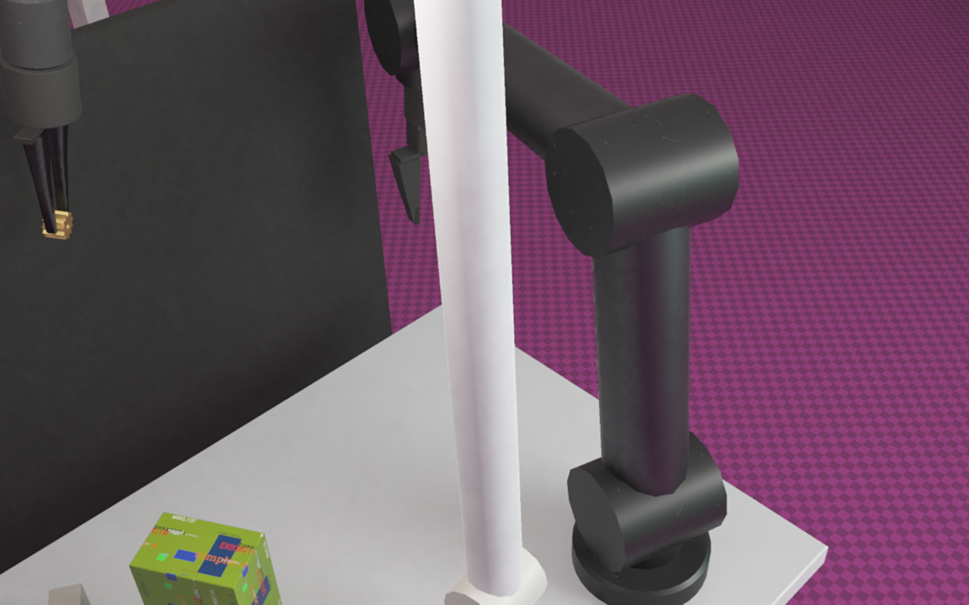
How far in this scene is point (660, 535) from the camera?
0.958m

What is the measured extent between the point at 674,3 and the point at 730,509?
134.83 inches

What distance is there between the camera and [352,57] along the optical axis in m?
1.290

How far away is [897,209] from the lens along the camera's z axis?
299.1 cm

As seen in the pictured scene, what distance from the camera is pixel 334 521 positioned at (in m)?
1.114

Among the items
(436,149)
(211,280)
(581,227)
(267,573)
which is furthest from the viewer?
(211,280)

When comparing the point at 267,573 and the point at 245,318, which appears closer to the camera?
the point at 267,573

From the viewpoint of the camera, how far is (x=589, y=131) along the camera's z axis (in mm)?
783

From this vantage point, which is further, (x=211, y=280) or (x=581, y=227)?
(x=211, y=280)

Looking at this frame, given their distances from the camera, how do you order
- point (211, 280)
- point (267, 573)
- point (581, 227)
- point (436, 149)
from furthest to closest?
1. point (211, 280)
2. point (267, 573)
3. point (581, 227)
4. point (436, 149)

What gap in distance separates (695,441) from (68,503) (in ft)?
2.562

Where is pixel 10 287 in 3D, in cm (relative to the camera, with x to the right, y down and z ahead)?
(-50.2, -1.6, 109.8)

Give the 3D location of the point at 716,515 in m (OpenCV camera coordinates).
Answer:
(0.220, 0.202, 0.982)

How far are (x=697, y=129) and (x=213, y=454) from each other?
69.4 cm

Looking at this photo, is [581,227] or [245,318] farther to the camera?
[245,318]

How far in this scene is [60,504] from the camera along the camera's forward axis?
4.183 feet

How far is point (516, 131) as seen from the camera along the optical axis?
93.2 centimetres

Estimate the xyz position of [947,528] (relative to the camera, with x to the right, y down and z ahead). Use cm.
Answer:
(93.5, 45.8, 209.7)

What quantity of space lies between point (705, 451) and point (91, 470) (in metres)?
0.761

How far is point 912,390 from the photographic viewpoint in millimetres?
2410

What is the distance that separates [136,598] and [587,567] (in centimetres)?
45.3

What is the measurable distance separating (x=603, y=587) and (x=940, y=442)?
1553 millimetres

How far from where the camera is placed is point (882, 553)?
2053 millimetres
